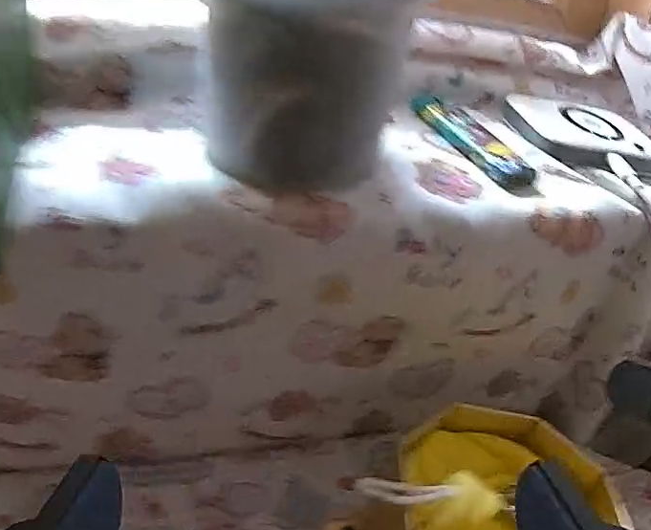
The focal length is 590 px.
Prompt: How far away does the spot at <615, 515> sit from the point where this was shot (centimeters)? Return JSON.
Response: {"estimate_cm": 24.1}

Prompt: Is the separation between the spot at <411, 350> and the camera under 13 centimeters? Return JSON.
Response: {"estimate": false}

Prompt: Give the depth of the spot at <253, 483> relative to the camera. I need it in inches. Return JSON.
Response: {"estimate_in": 10.7}

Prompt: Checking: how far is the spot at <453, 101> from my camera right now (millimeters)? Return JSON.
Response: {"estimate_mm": 315}

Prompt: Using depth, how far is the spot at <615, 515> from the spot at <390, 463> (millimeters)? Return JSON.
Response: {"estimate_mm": 120}

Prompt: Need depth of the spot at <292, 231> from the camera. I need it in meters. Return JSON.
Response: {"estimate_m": 0.212}

